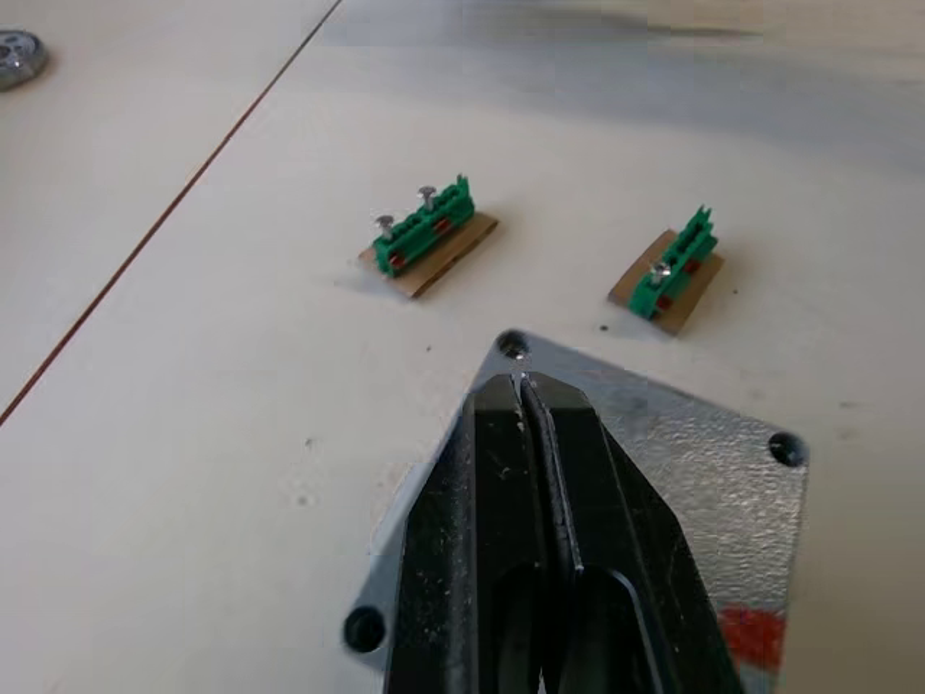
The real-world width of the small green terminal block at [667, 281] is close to 1.3 centimetres.
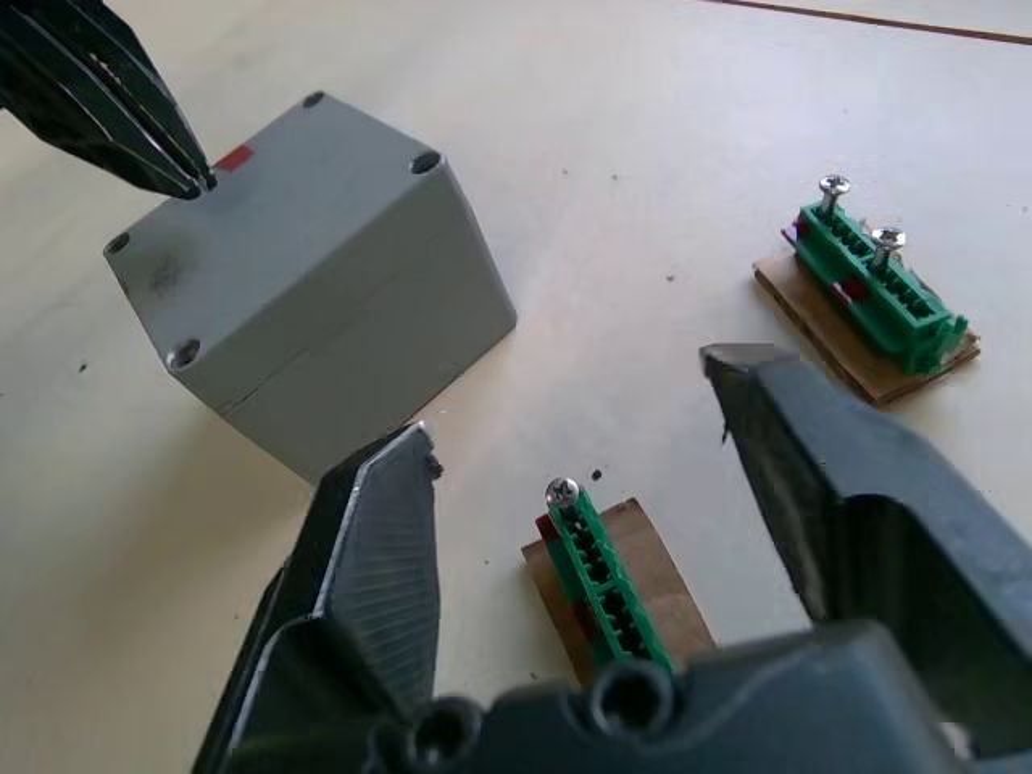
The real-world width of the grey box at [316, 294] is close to 7.1 centimetres.
